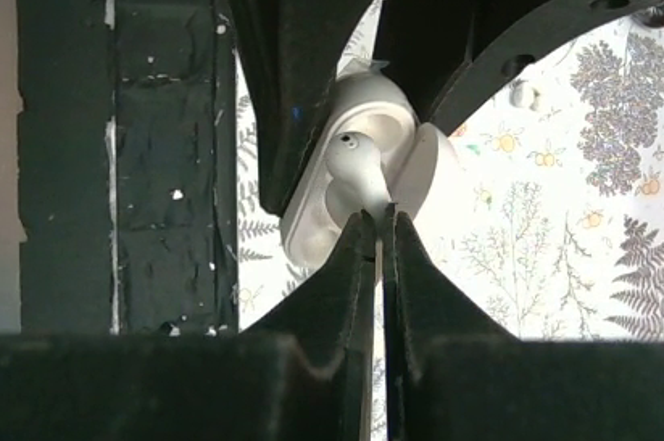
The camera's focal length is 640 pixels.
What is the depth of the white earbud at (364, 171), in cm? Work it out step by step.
Physical size ≈ 1.9 cm
Edge pixels: (332, 139), (389, 196)
Size in pixels = √((389 − 332)² + (196 − 139)²) = 81 px
Distance from the camera = focal length × physical size ÷ size in pixels = 640 × 1.9 ÷ 81 = 15.0 cm
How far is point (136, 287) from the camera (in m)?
0.406
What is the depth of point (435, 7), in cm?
17.3
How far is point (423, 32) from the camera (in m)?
0.177
